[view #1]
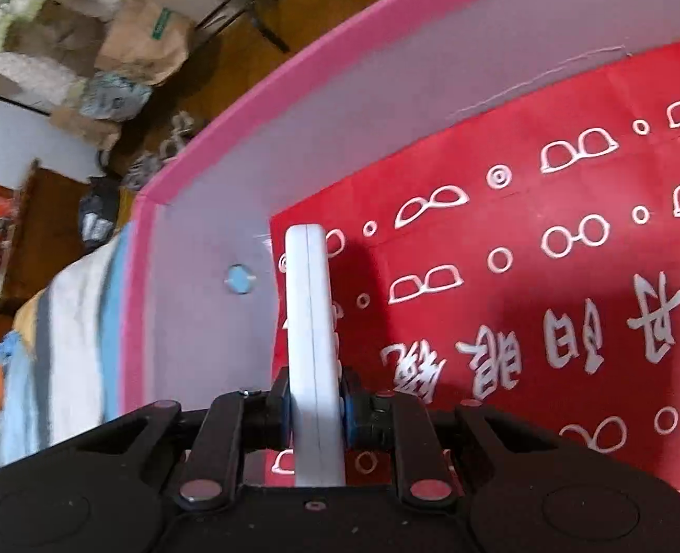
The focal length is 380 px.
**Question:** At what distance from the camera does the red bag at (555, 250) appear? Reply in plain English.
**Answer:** From the lens, the red bag at (555, 250) is about 12.8cm away.

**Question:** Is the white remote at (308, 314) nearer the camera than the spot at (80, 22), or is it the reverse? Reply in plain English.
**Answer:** Comparing how far the white remote at (308, 314) and the spot at (80, 22) are from the camera, the nearer is the white remote at (308, 314).

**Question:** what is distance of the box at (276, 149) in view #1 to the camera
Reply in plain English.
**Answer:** The image puts the box at (276, 149) in view #1 at a depth of 16.6cm.

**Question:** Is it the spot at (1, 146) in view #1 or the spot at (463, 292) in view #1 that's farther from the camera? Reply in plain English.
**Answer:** Of the spot at (1, 146) in view #1 and the spot at (463, 292) in view #1, the one sitting further away is the spot at (1, 146) in view #1.

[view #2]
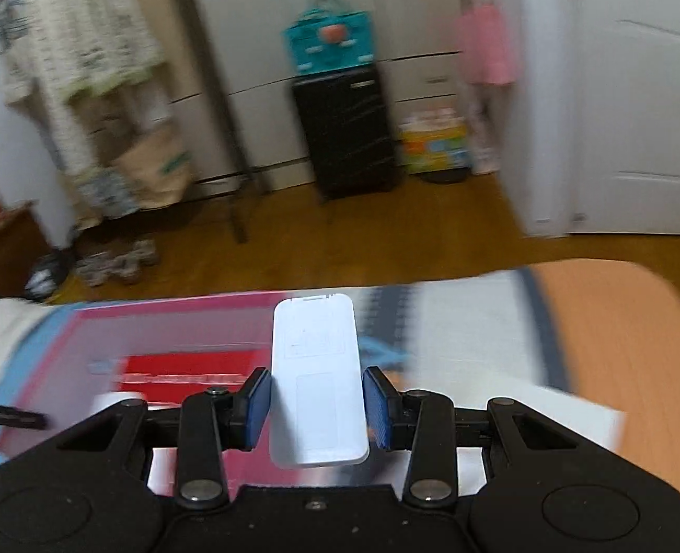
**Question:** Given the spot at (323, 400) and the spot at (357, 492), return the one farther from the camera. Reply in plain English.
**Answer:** Of the spot at (323, 400) and the spot at (357, 492), the more remote from the camera is the spot at (323, 400).

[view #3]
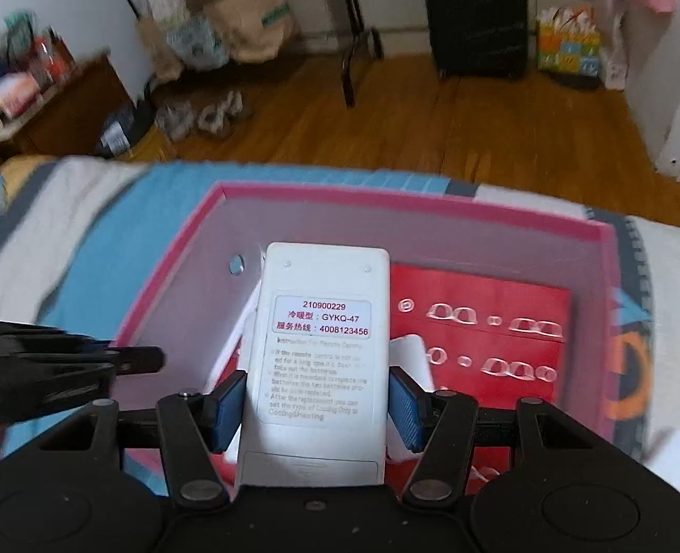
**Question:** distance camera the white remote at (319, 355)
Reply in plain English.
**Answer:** The distance between the lens and the white remote at (319, 355) is 13.0cm.

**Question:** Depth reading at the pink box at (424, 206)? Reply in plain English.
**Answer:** The z-distance from the camera to the pink box at (424, 206) is 23.8cm.

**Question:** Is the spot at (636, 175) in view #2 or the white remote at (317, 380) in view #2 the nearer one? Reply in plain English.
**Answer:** Of the spot at (636, 175) in view #2 and the white remote at (317, 380) in view #2, the lower depth value goes to the white remote at (317, 380) in view #2.

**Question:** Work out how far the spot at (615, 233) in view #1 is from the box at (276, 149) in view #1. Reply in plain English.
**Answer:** distance from the spot at (615, 233) in view #1 to the box at (276, 149) in view #1 is roughly 14.3cm

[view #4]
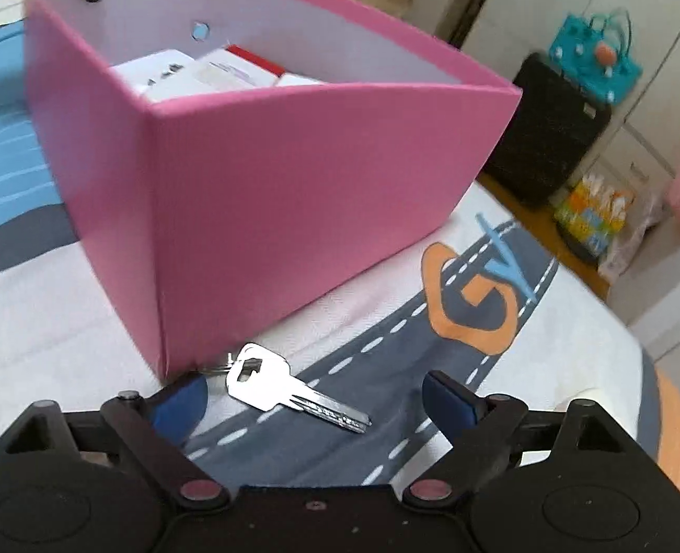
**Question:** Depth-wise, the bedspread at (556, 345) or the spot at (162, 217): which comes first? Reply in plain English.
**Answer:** Of the bedspread at (556, 345) and the spot at (162, 217), the shallower in depth is the spot at (162, 217).

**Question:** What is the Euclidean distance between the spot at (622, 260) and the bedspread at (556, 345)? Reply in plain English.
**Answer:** Straight-line distance, the spot at (622, 260) to the bedspread at (556, 345): 140.8cm.

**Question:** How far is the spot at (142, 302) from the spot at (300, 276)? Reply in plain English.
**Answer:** As the crow flies, the spot at (142, 302) to the spot at (300, 276) is 6.3cm.

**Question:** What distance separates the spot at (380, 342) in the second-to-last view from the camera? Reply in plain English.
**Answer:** Relative to the camera, the spot at (380, 342) in the second-to-last view sits at a depth of 13.2cm.

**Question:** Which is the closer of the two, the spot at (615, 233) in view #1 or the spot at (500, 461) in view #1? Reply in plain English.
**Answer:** Comparing the spot at (615, 233) in view #1 with the spot at (500, 461) in view #1, the nearer to the camera is the spot at (500, 461) in view #1.

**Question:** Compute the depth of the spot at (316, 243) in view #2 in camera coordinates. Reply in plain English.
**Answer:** In camera coordinates, the spot at (316, 243) in view #2 has a depth of 138.4cm.

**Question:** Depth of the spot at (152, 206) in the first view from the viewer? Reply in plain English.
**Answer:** As far as I can tell, the spot at (152, 206) in the first view is 18.6cm from the camera.

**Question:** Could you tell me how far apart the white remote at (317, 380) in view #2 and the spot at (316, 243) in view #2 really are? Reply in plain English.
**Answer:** A straight line from the white remote at (317, 380) in view #2 to the spot at (316, 243) in view #2 would be 126.5cm long.

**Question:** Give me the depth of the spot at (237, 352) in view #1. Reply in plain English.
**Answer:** The spot at (237, 352) in view #1 appears at a camera distance of 20.9cm.

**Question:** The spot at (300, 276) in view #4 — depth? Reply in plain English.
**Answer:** The distance from the camera to the spot at (300, 276) in view #4 is 15.1cm.

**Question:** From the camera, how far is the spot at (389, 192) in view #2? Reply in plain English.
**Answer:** The estimated depth of the spot at (389, 192) in view #2 from the camera is 158.6cm.

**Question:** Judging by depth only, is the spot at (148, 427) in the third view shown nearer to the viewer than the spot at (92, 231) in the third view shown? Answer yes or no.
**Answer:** Yes

